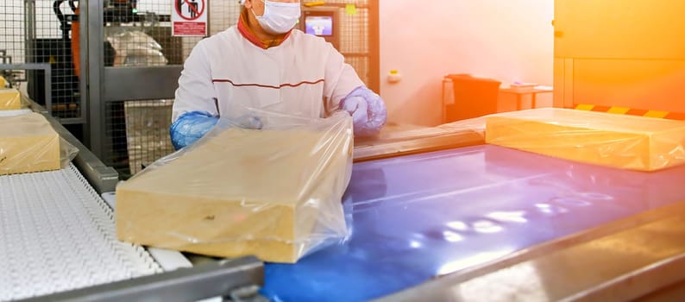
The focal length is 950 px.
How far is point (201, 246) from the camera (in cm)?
169.7
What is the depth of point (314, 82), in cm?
305.6
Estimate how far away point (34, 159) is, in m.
2.209
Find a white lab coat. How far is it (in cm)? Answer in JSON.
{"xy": [264, 76], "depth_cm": 298.7}
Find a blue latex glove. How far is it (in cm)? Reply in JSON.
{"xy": [203, 126], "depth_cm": 248.8}
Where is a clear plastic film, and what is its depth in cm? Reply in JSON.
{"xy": [245, 190], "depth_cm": 173.6}
